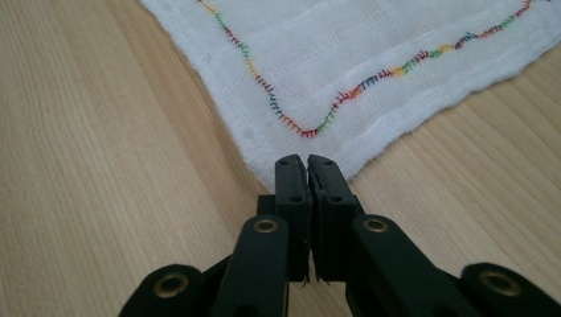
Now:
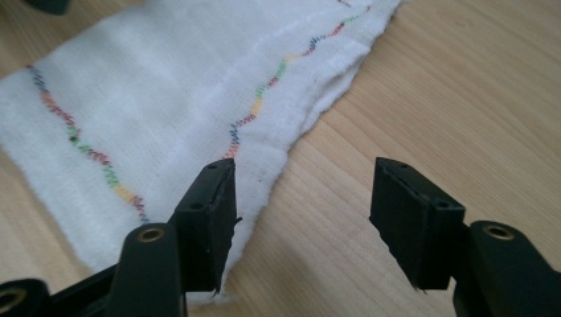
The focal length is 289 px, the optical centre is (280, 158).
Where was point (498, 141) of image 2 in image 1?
out of view
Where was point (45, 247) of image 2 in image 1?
[196, 145]
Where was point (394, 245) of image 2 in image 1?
on the gripper
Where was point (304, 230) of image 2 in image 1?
[442, 178]
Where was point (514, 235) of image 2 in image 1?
on the gripper
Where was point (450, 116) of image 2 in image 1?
out of view
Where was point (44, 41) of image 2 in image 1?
out of view
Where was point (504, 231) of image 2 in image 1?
on the gripper
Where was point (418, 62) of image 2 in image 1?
out of view
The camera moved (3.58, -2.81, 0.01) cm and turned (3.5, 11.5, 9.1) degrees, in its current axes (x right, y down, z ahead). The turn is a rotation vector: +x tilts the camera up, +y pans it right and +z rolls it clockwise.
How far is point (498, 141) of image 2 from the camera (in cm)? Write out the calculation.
Same point in image 1: out of view, so can't triangulate
Estimated depth ≈ 19.3 cm
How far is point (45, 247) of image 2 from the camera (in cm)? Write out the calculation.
Same point in image 1: (196, 145)
Lens distortion: small
With the camera's turn undone = (196, 145) rotated by (-3.5, -11.5, -9.1) degrees = (129, 182)
Shift in x = 129 - 45 = 84 px
Pixels from centre = 129 - 280 = -151 px
Depth = (focal length * move right - pixels from centre * move ahead) / shift = (289 * 3.58 - (-151) * 0.01) / 84 = (1034.62 - (-1.51)) / 84 = 1036.13 / 84 = 12.3 cm
